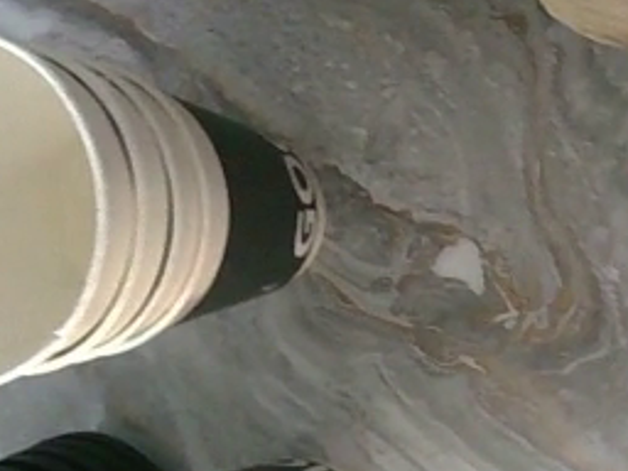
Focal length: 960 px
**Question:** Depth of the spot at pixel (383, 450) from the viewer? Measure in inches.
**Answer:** Estimated at 14.9 in.

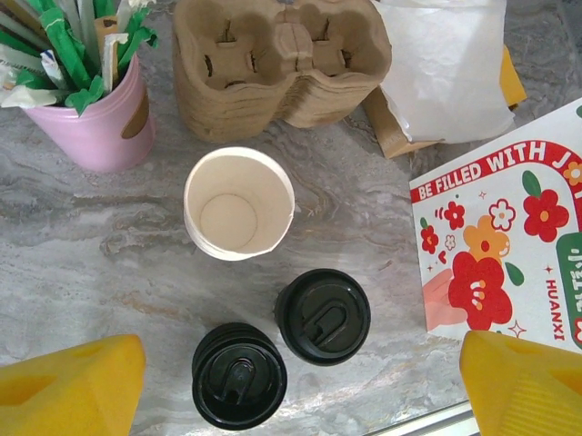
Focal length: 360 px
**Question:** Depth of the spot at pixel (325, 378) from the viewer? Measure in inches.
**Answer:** Estimated at 17.0 in.

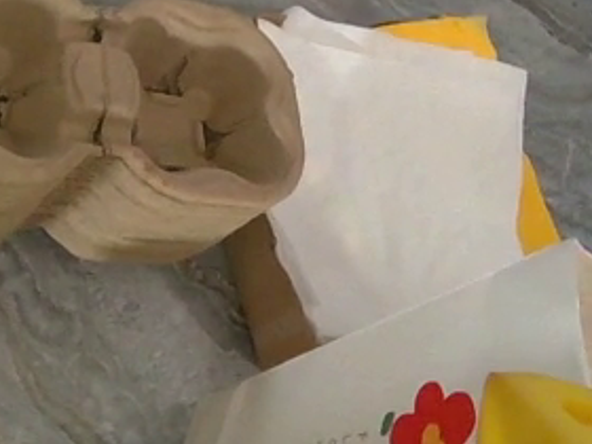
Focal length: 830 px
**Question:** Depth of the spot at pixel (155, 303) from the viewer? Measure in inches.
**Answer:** Estimated at 18.8 in.

